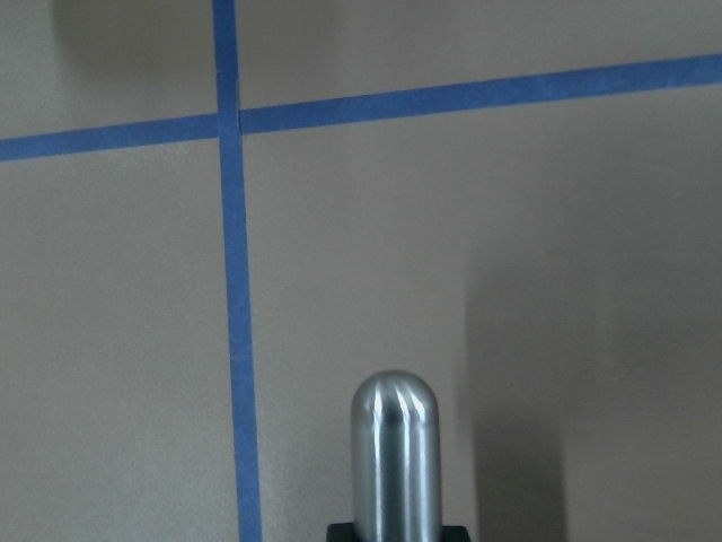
**Question:** Give me the range from the camera to point (343, 191).
A: 75.6 centimeters B: 48.3 centimeters C: 30.9 centimeters D: 19.8 centimeters
**Answer:** D

**Question:** Which sits further from the lens, point (495, 523) or point (93, 58)?
A: point (495, 523) B: point (93, 58)
**Answer:** B

**Question:** If I drew a straight line from point (537, 141) to point (51, 471), how long would it be?
A: 38.9 centimeters B: 24.3 centimeters C: 9.4 centimeters D: 15.1 centimeters
**Answer:** B

**Question:** Q: distance between point (93, 58) and point (343, 191)?
A: 31.0 centimeters B: 7.9 centimeters C: 19.7 centimeters D: 12.5 centimeters
**Answer:** D

